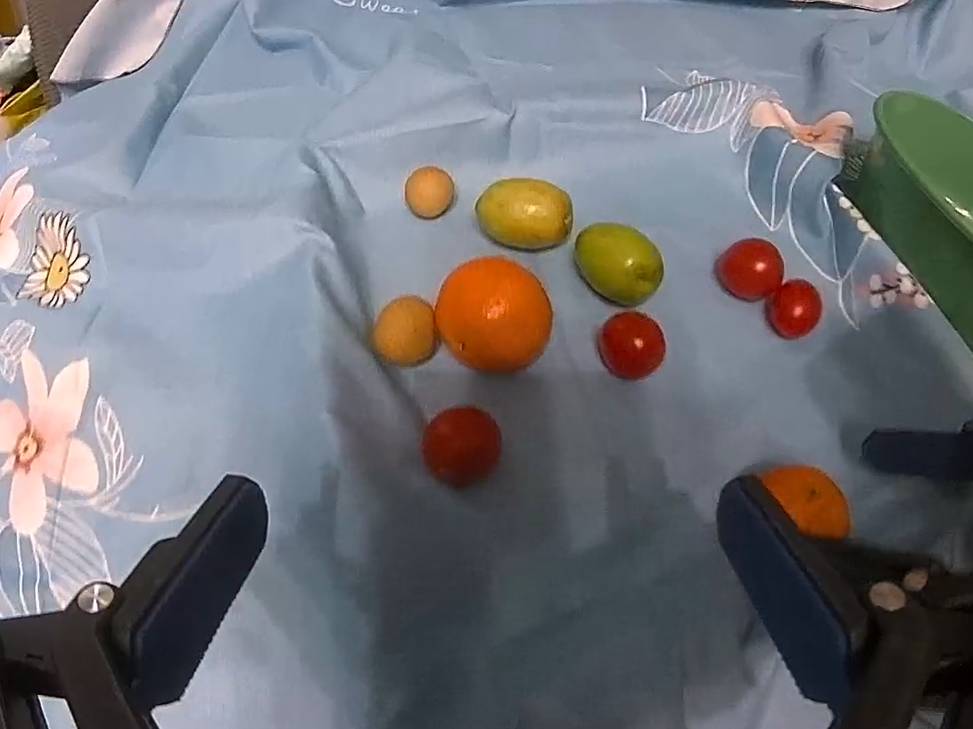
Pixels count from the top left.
With the dark red tomato located at 630,340 as the fixed target, is the bowl located at 917,176 moved down or up in the image?
A: up B: down
B: down
Given the location of the dark red tomato located at 630,340, what camera-frame translation (left/right, up/down, forward/back) would bring the blue flowered cloth located at 525,682 to it?
A: left 43 millimeters; down 99 millimeters; forward 73 millimeters B: right 43 millimeters; up 99 millimeters; forward 73 millimeters C: left 43 millimeters; up 99 millimeters; forward 73 millimeters D: right 43 millimeters; down 99 millimeters; forward 73 millimeters
B: right 43 millimeters; up 99 millimeters; forward 73 millimeters
Is the dark red tomato located at 630,340 over 58 millimeters across?
A: Yes B: No
B: No
Horizontal direction for moving the bowl located at 917,176 to the blue flowered cloth located at 525,682? (left/right)
A: left B: right
A: left
What is the depth of the bowl located at 917,176 relative to the blue flowered cloth located at 525,682, as seen from the camera: farther or closer?
A: farther B: closer
A: farther
